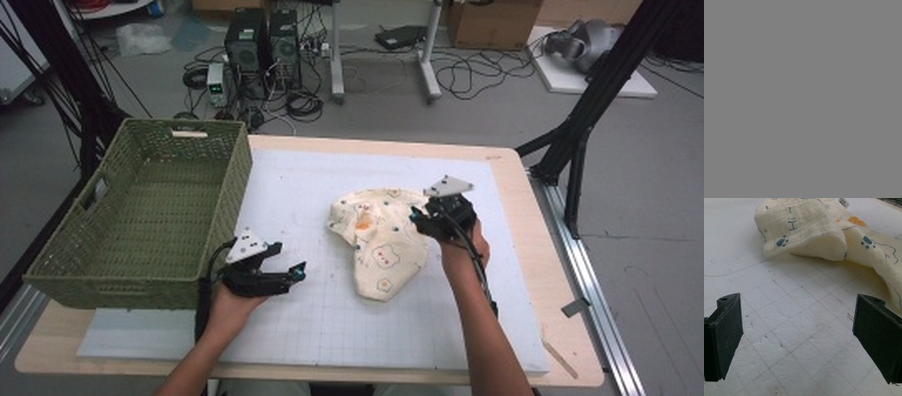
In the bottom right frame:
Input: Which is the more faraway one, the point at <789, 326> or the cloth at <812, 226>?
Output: Measured from the camera, the farther of the point at <789, 326> and the cloth at <812, 226> is the cloth at <812, 226>.
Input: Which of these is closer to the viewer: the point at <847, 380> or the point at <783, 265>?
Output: Of the point at <847, 380> and the point at <783, 265>, the one in front from the camera's view is the point at <847, 380>.
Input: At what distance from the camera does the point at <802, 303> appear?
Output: The distance between the lens and the point at <802, 303> is 0.177 meters.
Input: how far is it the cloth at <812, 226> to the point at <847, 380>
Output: The distance of the cloth at <812, 226> from the point at <847, 380> is about 0.159 meters.
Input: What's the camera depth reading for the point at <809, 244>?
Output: The estimated depth of the point at <809, 244> from the camera is 0.206 meters.
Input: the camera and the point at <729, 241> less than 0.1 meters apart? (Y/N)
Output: N
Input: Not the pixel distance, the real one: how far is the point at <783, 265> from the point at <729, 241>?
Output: Straight-line distance, the point at <783, 265> to the point at <729, 241>: 0.082 meters.
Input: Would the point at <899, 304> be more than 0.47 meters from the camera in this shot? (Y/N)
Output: N
